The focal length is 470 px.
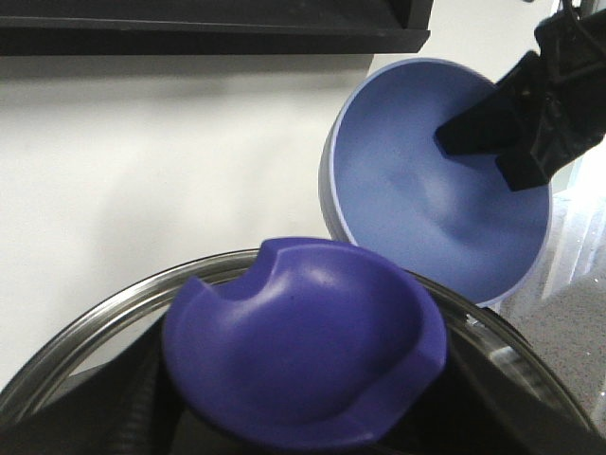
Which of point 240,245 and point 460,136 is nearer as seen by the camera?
point 460,136

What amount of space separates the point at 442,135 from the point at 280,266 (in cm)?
25.3

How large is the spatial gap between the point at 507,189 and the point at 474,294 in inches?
3.40

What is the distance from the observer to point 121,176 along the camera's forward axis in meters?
0.428

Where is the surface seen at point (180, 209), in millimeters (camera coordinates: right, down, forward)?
(-125, 1, 475)

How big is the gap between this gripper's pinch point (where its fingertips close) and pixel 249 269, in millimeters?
22

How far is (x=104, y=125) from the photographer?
0.404m

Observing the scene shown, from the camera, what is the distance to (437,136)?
33.8cm

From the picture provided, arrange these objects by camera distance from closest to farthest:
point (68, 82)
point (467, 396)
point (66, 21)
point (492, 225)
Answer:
point (467, 396), point (66, 21), point (492, 225), point (68, 82)

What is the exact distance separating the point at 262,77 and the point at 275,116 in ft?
0.144

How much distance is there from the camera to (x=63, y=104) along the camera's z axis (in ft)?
1.246

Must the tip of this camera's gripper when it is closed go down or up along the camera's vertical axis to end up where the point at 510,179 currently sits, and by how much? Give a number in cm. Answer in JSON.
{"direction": "up", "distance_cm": 4.9}

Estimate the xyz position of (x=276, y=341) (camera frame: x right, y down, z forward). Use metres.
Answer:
(-0.006, 0.029, 0.102)

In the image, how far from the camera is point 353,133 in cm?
31.0

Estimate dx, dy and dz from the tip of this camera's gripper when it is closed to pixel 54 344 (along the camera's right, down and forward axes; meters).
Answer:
(-0.081, 0.011, 0.037)

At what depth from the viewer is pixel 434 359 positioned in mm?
94

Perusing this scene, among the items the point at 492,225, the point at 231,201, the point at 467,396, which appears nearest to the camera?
the point at 467,396

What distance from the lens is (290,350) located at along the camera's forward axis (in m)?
0.101

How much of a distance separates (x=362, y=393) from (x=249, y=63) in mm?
421

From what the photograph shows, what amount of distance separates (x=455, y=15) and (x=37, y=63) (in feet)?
1.638

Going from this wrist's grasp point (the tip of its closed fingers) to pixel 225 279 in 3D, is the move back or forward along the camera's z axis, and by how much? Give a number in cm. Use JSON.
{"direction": "forward", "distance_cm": 6.6}

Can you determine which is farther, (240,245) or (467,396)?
(240,245)

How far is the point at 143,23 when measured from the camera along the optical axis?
12.97 inches

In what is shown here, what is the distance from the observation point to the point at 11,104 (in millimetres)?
358

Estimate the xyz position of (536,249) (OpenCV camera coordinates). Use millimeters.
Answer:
(153, 27, 308)

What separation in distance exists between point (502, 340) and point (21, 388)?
0.160 m

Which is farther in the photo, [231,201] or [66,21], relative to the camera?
[231,201]
